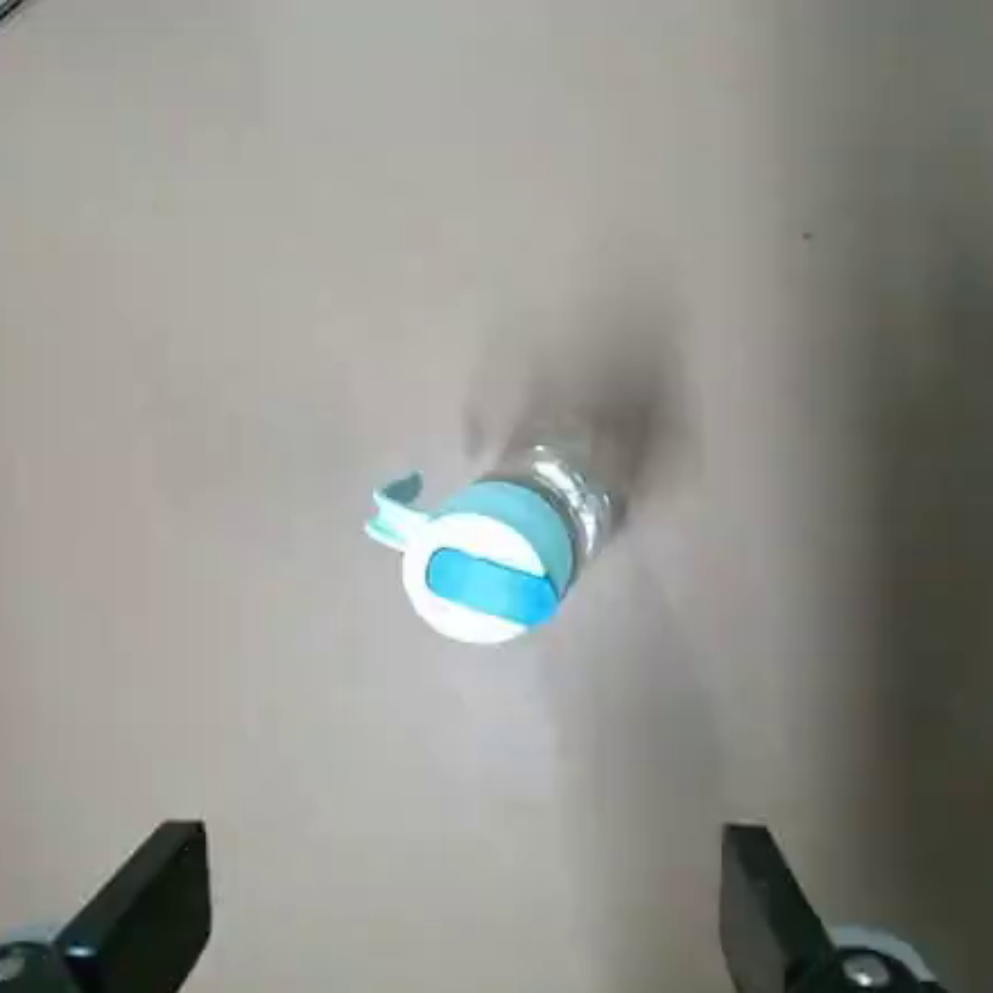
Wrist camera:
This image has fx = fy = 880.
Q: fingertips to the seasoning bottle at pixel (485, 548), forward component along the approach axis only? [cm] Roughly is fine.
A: Close to 20 cm.
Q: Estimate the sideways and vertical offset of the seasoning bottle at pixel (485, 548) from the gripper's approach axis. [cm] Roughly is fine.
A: It's 1 cm to the left and 3 cm up in the gripper's frame.
